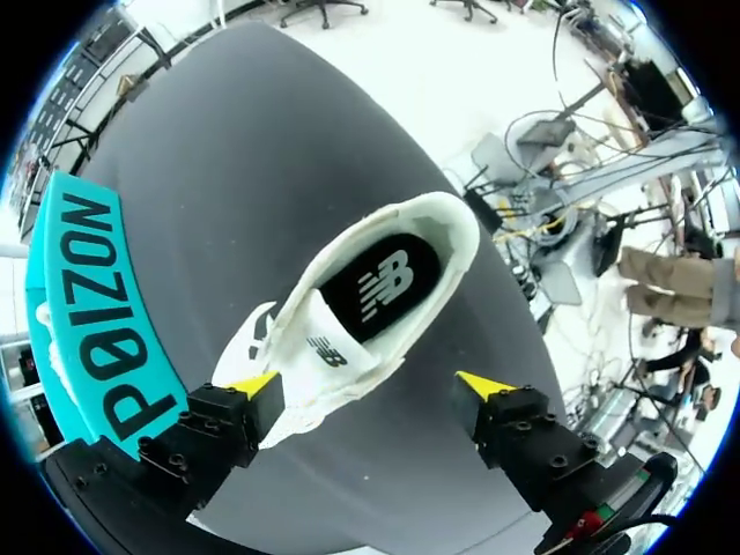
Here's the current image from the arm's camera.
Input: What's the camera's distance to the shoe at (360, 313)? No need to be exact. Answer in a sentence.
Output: The depth of the shoe at (360, 313) is 8 inches.
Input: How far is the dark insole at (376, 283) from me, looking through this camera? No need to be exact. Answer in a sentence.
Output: Judging by eye, the dark insole at (376, 283) is 8 inches from the camera.
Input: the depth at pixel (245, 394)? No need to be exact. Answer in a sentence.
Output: Judging by eye, pixel (245, 394) is 3 inches from the camera.
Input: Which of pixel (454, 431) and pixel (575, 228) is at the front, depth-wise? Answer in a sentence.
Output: From the camera's viewpoint, the closer of pixel (454, 431) and pixel (575, 228) is pixel (454, 431).
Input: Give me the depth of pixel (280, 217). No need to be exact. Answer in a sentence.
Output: The z-distance from the camera to pixel (280, 217) is 9 inches.
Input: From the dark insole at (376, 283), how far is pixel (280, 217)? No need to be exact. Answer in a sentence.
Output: distance from the dark insole at (376, 283) to pixel (280, 217) is roughly 5 inches
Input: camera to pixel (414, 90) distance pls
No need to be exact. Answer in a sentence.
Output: The camera sees pixel (414, 90) at a depth of 40 inches.
